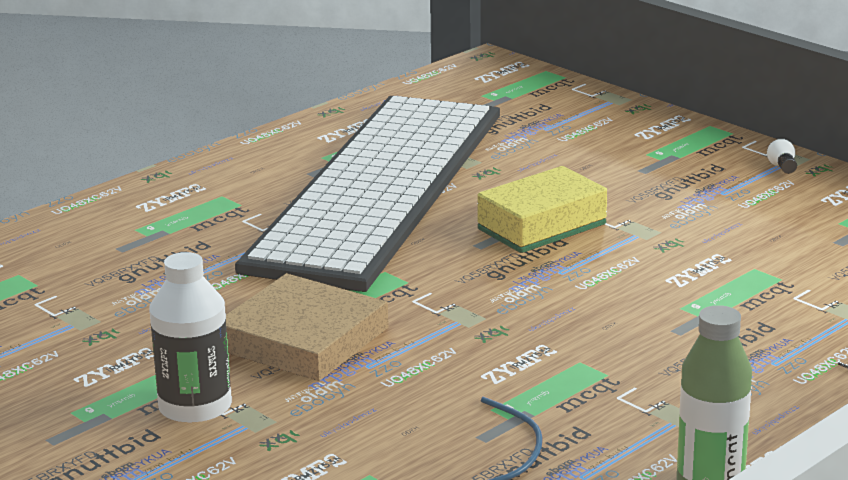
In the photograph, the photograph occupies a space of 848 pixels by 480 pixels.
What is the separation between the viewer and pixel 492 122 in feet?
6.78

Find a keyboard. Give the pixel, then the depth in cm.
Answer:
(370,194), 187.8 cm

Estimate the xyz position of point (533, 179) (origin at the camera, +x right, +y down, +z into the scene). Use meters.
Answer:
(0.107, -0.059, 1.851)

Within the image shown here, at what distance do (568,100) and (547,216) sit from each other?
14.62 inches

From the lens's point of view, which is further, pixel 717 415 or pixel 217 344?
pixel 217 344

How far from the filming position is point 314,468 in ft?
4.81

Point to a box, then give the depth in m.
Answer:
(304, 326), 1.615 m

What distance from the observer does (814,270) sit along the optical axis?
1.75 m

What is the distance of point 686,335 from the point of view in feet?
5.39

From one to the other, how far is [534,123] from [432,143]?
14.5 centimetres

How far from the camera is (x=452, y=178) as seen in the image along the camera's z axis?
194.5cm

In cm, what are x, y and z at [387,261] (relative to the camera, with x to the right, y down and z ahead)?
(-3.4, 2.0, 177.2)

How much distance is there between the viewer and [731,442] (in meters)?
1.39

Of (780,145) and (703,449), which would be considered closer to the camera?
(703,449)

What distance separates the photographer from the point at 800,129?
2001 millimetres

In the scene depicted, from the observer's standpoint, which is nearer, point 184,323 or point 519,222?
point 184,323

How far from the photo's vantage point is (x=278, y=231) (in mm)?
1807

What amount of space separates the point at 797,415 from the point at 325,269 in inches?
18.16

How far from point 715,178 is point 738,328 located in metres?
0.59
